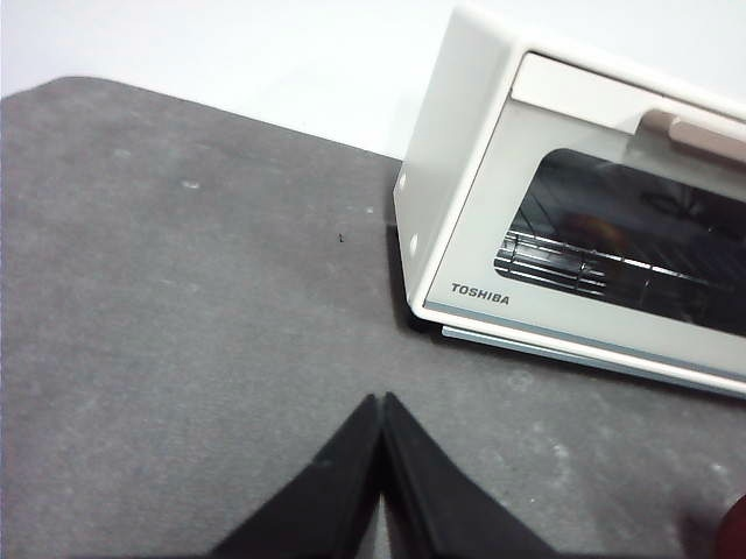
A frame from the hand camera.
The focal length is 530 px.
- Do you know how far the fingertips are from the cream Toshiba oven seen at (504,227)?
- 222 millimeters
